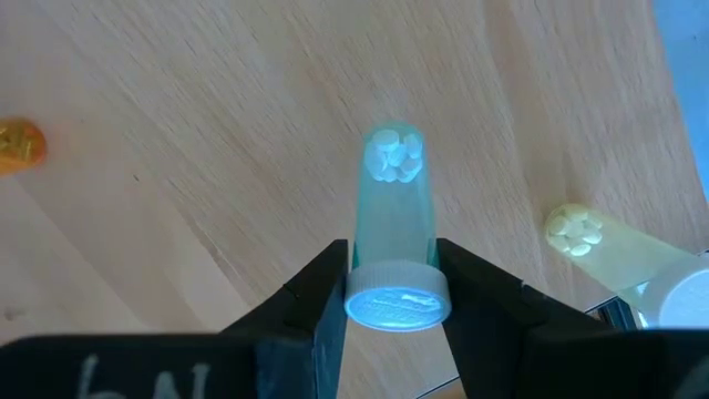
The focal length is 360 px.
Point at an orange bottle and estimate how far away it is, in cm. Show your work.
Location: (23, 143)
Opposite edges: (23, 119), (23, 169)
Apparent size = 169 - 119 = 50 px
Real size ~ 3.7 cm
Distance from the camera = focal length * real size / apparent size = 360 * 3.7 / 50 = 26.6 cm
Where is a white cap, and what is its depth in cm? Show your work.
Location: (397, 299)
Opposite edges: (346, 295), (448, 295)
Apparent size = 448 - 346 = 102 px
Real size ~ 2.4 cm
Distance from the camera = focal length * real size / apparent size = 360 * 2.4 / 102 = 8.5 cm
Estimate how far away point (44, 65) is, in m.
0.26
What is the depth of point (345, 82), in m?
0.14
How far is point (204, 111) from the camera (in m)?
0.14
